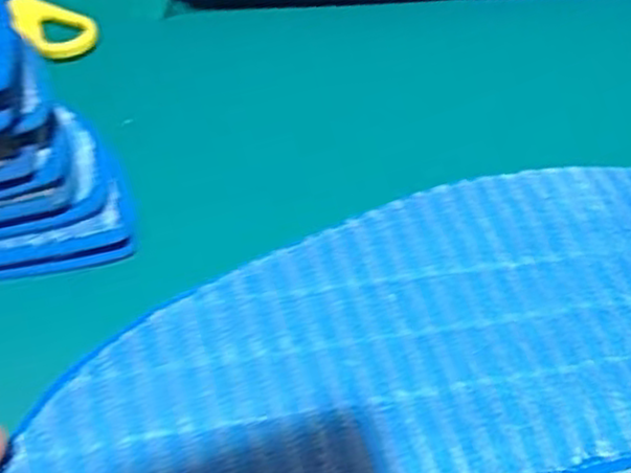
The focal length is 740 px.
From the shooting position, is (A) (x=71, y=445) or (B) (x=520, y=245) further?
(B) (x=520, y=245)

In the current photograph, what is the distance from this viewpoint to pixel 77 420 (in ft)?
1.14

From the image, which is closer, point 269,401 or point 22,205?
point 269,401

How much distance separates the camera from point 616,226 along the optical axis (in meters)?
0.38

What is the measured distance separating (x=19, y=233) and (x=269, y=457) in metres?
0.18

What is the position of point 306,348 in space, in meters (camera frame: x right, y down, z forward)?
(-0.002, 0.052, 0.357)

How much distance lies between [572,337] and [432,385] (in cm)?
7.3

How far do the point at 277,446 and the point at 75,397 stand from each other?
0.302 feet

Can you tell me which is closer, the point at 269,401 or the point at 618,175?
the point at 269,401

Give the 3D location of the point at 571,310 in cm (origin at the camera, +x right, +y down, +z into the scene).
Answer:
(12.8, 3.7, 35.7)

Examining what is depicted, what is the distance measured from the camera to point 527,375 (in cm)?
33.8

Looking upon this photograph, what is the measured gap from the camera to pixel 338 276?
37.5 cm

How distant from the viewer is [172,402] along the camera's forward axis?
1.144 ft

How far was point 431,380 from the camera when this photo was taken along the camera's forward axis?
0.34 metres

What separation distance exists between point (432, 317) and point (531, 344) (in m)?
0.05

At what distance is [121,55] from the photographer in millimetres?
554

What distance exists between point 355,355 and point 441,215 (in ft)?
0.30

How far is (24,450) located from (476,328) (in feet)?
0.66

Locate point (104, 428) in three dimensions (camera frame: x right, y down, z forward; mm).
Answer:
(-86, 80, 343)

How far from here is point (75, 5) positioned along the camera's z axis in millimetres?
552

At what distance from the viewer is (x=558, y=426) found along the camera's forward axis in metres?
0.32
